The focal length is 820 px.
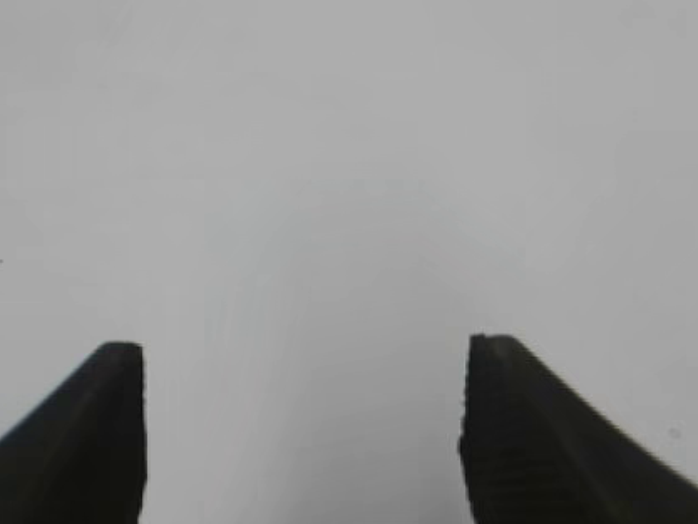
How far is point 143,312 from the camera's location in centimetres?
39.5

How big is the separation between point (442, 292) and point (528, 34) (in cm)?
20.0

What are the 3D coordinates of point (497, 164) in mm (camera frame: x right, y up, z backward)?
(82, 54, -454)

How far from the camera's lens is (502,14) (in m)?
0.523

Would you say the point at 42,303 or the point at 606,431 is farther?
the point at 42,303

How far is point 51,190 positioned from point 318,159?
5.72 inches

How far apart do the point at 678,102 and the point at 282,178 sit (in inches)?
9.26

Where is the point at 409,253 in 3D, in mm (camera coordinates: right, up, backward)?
(31, 4, -420)

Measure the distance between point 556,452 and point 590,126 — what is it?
1.351ft

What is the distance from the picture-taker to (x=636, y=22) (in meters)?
0.522

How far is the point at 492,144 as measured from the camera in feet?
1.516

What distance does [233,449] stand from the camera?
0.360 m

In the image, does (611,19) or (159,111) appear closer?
(159,111)

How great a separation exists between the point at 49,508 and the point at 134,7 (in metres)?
0.487

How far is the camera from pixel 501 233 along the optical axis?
42.8cm

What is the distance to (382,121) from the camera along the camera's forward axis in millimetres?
469

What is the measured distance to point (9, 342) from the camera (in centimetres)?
38.4

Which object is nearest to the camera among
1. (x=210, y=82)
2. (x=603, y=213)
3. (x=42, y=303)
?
(x=42, y=303)

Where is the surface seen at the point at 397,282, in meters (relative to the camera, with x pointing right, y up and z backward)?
(0.024, -0.010, -0.410)

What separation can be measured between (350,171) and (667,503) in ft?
1.236

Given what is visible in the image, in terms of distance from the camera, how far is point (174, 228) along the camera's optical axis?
0.423 m

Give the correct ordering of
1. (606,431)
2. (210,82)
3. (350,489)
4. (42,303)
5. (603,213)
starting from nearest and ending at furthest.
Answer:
(606,431), (350,489), (42,303), (603,213), (210,82)
